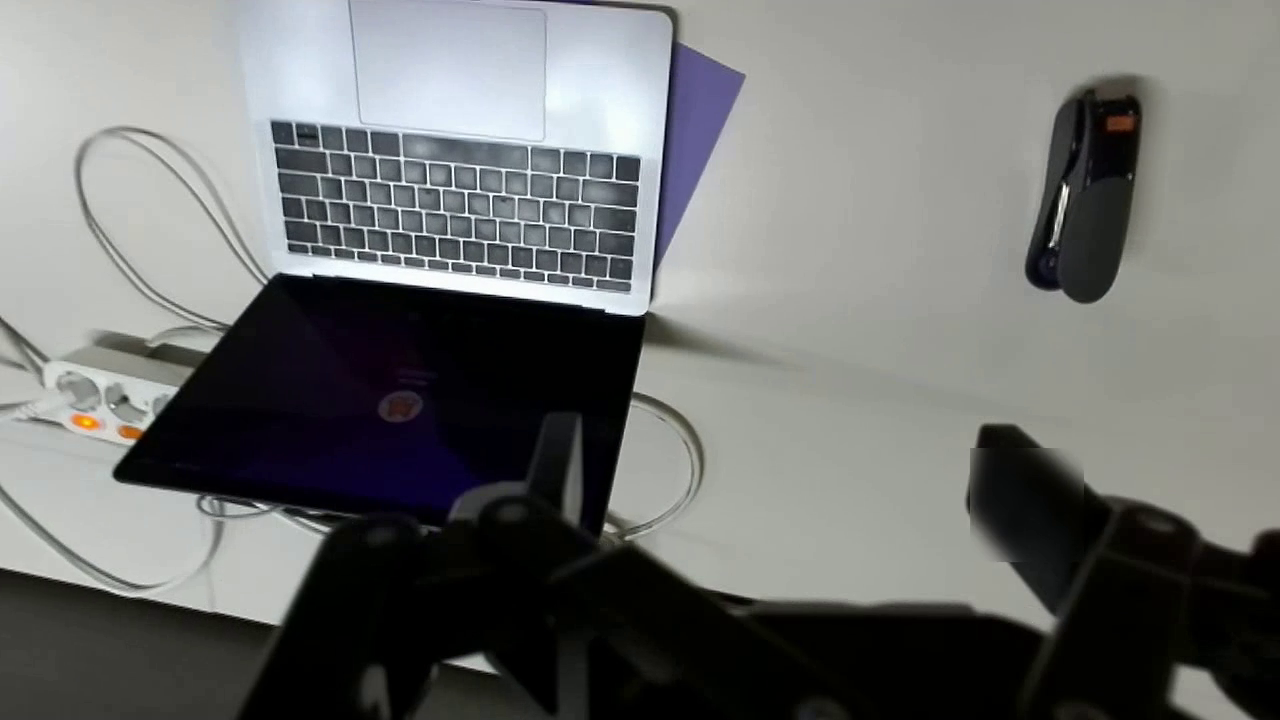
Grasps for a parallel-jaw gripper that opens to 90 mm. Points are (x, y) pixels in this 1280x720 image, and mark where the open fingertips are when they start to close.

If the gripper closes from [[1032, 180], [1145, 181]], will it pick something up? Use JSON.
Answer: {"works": true}

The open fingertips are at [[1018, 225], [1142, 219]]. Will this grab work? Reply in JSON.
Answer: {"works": true}

